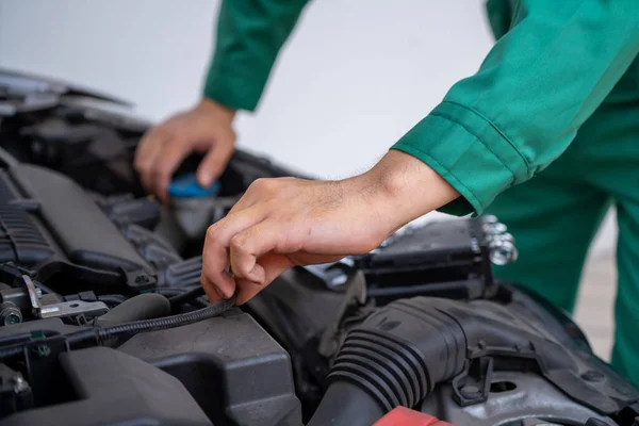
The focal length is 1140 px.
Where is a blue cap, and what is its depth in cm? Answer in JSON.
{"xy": [191, 187], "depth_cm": 118.5}
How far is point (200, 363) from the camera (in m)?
0.75
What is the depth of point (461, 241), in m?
0.97
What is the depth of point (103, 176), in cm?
122.2
